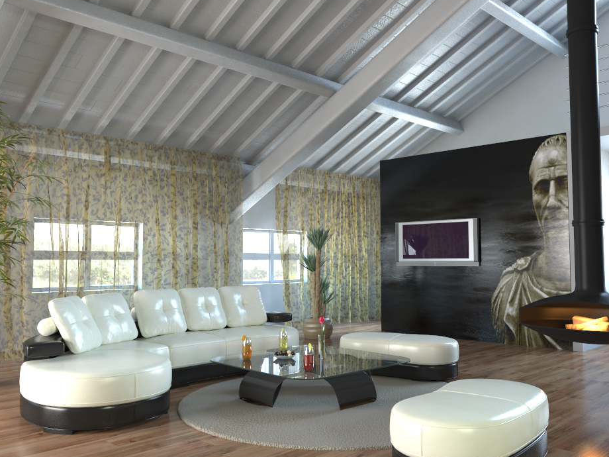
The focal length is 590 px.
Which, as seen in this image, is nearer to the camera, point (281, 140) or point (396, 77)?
point (396, 77)

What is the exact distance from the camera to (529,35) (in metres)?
7.85

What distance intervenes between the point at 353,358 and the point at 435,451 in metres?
1.95

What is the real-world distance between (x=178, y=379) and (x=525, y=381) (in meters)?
3.00

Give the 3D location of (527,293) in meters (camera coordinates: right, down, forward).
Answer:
(2.79, 0.81, 7.29)

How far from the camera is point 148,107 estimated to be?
7.06 m

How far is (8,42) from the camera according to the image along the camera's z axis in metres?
5.57

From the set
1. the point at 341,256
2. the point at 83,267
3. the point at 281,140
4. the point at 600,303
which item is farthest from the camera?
the point at 83,267

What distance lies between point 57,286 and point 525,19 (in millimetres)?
9482

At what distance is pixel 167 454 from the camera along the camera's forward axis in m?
3.24

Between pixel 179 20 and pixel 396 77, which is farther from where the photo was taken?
pixel 396 77

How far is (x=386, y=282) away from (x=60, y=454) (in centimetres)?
617

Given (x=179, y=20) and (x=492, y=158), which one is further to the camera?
(x=492, y=158)

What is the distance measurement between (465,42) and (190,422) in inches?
247

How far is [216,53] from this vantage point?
20.6 feet

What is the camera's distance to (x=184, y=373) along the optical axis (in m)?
4.97

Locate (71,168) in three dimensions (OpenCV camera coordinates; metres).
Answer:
(-4.36, -1.12, 11.06)

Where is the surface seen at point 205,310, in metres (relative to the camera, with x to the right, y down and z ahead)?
(-0.96, 0.79, 5.71)

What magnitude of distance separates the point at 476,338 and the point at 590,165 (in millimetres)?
3590

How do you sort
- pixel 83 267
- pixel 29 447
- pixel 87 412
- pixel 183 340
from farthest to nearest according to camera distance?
pixel 83 267
pixel 183 340
pixel 87 412
pixel 29 447

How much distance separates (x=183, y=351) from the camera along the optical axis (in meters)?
4.95

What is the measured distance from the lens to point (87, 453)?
327 cm

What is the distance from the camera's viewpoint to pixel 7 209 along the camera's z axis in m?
11.3
